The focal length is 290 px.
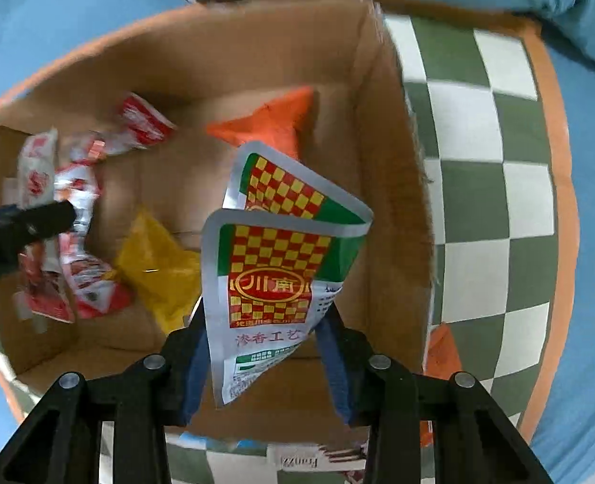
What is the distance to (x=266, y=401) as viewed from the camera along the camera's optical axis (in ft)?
0.612

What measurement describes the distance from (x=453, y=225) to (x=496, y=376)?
185 millimetres

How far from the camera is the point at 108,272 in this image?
238 mm

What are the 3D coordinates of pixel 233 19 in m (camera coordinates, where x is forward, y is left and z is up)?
(0.130, 0.033, 0.128)

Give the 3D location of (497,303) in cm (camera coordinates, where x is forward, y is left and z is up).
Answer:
(24.4, -20.6, -6.3)

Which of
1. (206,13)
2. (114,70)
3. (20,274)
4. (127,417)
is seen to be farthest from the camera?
(20,274)

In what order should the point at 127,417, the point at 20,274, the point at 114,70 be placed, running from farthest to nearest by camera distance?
the point at 20,274
the point at 114,70
the point at 127,417

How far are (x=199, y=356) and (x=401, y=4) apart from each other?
0.340 meters

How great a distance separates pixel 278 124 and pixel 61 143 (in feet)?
0.850

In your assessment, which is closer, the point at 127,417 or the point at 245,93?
the point at 127,417

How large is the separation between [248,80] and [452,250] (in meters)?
0.229

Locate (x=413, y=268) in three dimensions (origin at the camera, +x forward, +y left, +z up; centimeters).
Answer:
(15.1, -6.3, -1.4)

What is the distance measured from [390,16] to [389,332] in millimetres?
289

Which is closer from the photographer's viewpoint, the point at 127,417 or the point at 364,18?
the point at 127,417

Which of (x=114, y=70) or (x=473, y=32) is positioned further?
(x=473, y=32)

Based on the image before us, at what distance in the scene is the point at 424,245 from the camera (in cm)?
13.7

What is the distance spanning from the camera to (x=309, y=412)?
0.172 m

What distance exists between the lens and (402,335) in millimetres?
167

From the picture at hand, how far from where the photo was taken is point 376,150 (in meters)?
0.187

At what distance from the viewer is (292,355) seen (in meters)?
0.251

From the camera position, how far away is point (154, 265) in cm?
21.7

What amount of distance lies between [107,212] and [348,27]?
26.7cm

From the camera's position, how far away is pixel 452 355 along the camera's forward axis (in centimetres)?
23.9
